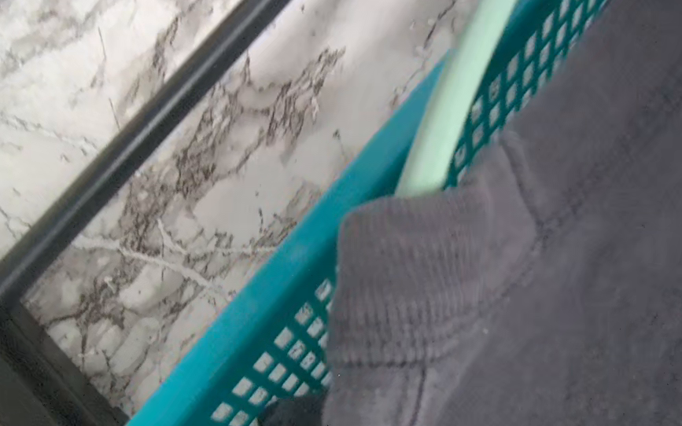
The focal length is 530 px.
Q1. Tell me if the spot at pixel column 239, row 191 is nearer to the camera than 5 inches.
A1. nope

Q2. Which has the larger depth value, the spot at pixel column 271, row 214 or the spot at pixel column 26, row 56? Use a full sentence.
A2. Of the spot at pixel column 271, row 214 and the spot at pixel column 26, row 56, the one farther from the camera is the spot at pixel column 26, row 56.

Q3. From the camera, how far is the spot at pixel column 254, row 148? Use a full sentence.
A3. The range from the camera to the spot at pixel column 254, row 148 is 11.6 inches.

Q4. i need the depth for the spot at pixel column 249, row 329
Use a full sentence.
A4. The depth of the spot at pixel column 249, row 329 is 6.1 inches.

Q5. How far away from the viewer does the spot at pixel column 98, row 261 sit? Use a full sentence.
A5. The distance between the lens and the spot at pixel column 98, row 261 is 11.0 inches.

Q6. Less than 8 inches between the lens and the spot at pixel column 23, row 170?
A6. nope

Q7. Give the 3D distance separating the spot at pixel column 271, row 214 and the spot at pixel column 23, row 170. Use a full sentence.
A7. The vector from the spot at pixel column 271, row 214 to the spot at pixel column 23, row 170 has a length of 5.8 inches.

